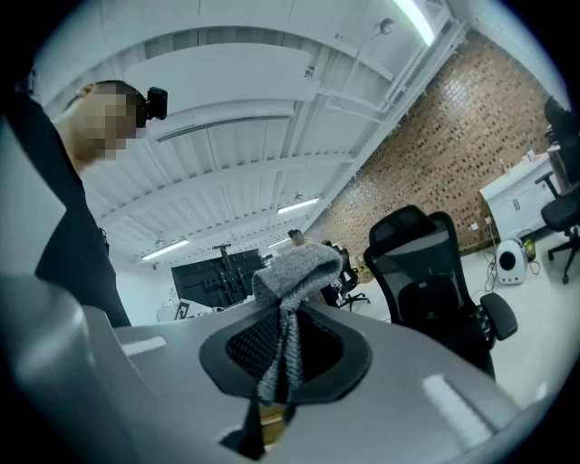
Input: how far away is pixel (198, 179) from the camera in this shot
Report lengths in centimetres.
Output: ~179.4 centimetres
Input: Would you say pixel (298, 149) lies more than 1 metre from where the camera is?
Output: yes
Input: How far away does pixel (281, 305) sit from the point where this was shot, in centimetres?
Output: ~9.1 centimetres
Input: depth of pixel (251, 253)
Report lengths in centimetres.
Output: ~199.4 centimetres
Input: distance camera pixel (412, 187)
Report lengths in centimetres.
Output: ~191.5 centimetres
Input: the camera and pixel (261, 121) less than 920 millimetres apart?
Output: no
